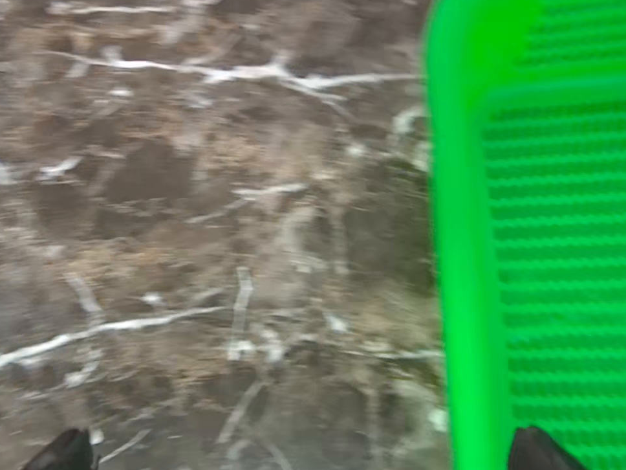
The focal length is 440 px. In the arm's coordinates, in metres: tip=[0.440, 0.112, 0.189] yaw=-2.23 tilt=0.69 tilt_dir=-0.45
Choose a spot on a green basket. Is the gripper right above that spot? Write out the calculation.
Green basket: at (445, 151)
Spot straight below the gripper: (343, 356)
Gap right in the picture ≈ 0.051 m
Gap up in the picture ≈ 0.088 m
Picture right, in the arm's axes = (cos(yaw), sin(yaw)) = (cos(-2.23), sin(-2.23)) = (-0.612, -0.790)
Picture up, in the arm's axes = (-sin(yaw), cos(yaw)) = (0.790, -0.612)
Move = gap right × picture right + gap up × picture up = 0.051 × (-0.612, -0.790) + 0.088 × (0.790, -0.612) = (0.038, -0.094) m
New position = tip + move = (0.440, 0.112) + (0.038, -0.094) = (0.478, 0.018) m
Distance to move = √(0.038² + (-0.094)²) = 0.101 m
Lined up (within 0.02 m)? 0.101 ≥ 0.02, so no
